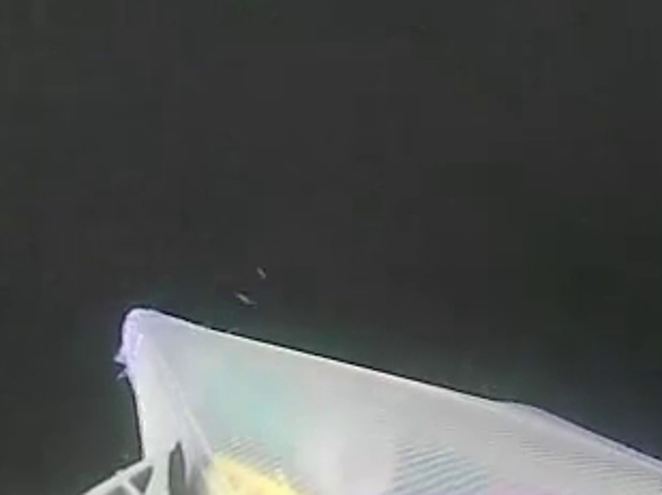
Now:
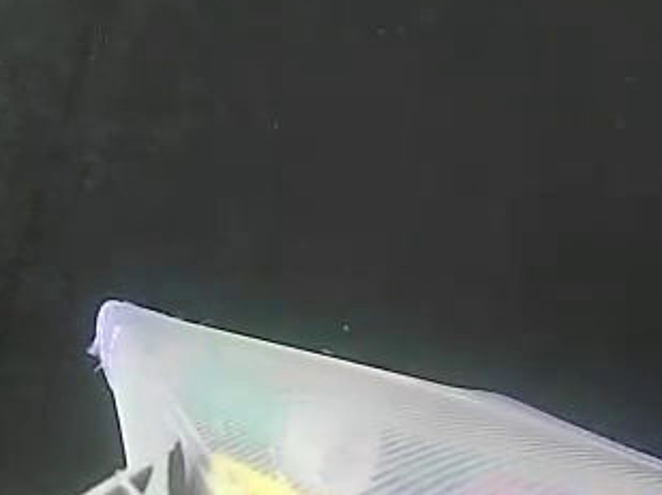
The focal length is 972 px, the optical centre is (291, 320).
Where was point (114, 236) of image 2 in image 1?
[19, 206]
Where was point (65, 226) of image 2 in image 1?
out of view
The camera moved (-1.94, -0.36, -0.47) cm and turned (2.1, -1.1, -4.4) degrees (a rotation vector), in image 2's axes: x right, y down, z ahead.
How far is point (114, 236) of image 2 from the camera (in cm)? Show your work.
Same point in image 1: (19, 206)
Lens distortion: small
Corrected for the turn = (19, 206) rotated by (-2.1, 1.1, 4.4) degrees = (48, 223)
Parallax in x = 48 - 114 = -66 px
Pixels from centre = 48 - 291 = -243 px
Depth = (focal length · move right - pixels from centre · move ahead) / parallax = (972 · (-1.94) - (-243) · (-0.47)) / (-66) = (-1885.68 - 114.21) / (-66) = -1999.89 / (-66) = 30.3 cm
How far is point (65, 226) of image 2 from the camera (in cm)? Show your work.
Same point in image 1: out of view, so can't triangulate
Depth by eye ≈ 30.0 cm
